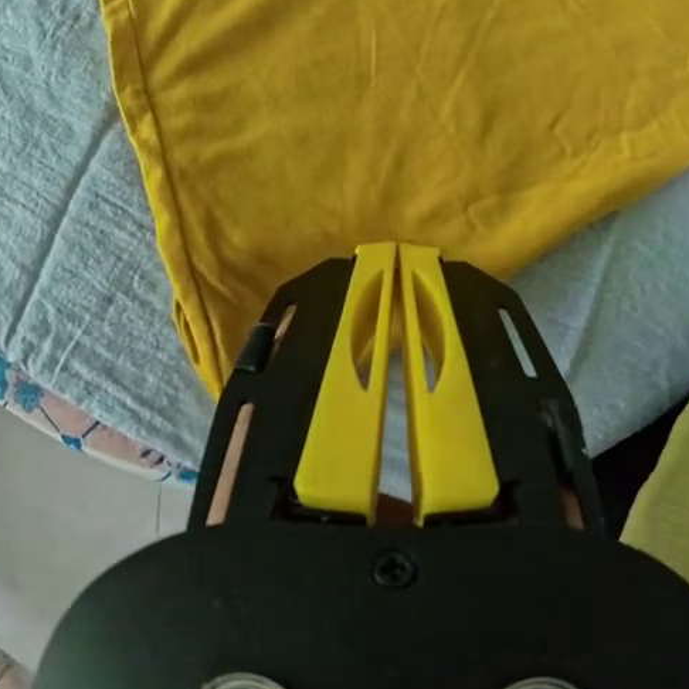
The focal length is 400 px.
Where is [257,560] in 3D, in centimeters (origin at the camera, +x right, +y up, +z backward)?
(-1.3, -3.2, -5.6)

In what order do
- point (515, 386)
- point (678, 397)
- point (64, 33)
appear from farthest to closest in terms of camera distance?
point (678, 397) > point (64, 33) > point (515, 386)

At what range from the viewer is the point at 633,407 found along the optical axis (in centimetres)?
20.3

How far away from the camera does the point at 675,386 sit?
20.5cm

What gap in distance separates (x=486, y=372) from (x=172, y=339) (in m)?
0.152

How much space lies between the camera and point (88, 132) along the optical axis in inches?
6.69

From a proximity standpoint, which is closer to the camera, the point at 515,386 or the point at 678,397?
the point at 515,386

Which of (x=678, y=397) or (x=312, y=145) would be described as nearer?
(x=312, y=145)

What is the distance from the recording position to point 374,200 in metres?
0.174

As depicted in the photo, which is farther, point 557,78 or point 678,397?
point 678,397

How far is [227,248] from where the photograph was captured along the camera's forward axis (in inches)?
6.56

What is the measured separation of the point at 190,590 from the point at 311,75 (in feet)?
0.658

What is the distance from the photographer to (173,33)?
15.6 cm

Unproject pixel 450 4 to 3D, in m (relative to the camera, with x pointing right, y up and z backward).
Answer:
(0.056, 0.187, -0.164)

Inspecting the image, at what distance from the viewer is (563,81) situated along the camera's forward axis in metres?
0.173

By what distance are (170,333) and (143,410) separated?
0.040 metres

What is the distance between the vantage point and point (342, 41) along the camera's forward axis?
0.164m

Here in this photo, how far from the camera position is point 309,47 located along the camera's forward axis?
0.164m

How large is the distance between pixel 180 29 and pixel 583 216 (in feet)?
0.774

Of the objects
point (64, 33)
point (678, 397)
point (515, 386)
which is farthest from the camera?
point (678, 397)

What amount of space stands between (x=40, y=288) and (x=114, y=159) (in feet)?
0.253

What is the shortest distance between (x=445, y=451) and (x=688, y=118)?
11.53 inches

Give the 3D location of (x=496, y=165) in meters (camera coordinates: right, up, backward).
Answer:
(0.076, 0.088, -0.175)
